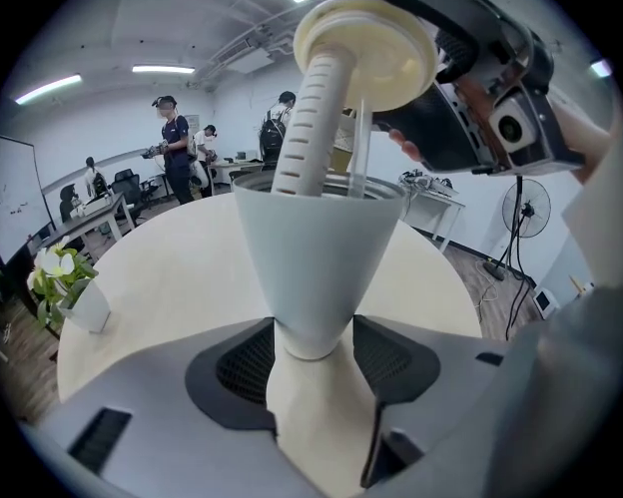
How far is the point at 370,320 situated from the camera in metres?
0.08

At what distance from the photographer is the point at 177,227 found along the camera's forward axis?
38.2 cm

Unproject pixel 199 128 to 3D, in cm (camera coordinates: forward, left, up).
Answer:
(296.3, 321.3, 341.3)

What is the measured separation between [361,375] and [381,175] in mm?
2635

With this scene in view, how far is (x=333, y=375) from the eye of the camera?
5.07 inches

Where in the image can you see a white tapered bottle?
(314, 262)

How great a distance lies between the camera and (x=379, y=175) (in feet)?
7.05

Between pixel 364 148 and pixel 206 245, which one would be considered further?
pixel 206 245

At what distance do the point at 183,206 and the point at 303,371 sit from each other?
768mm

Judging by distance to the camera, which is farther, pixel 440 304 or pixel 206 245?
pixel 206 245

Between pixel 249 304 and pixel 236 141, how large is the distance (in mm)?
4434

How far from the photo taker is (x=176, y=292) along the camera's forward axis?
7.80 inches

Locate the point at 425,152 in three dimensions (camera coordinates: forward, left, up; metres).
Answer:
(0.087, -0.089, 0.075)

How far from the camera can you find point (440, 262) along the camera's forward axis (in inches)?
11.63

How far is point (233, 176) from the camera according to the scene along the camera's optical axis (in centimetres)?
230.7

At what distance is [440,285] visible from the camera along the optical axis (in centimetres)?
23.6

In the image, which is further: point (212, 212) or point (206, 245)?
point (212, 212)

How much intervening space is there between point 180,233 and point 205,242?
0.409 feet
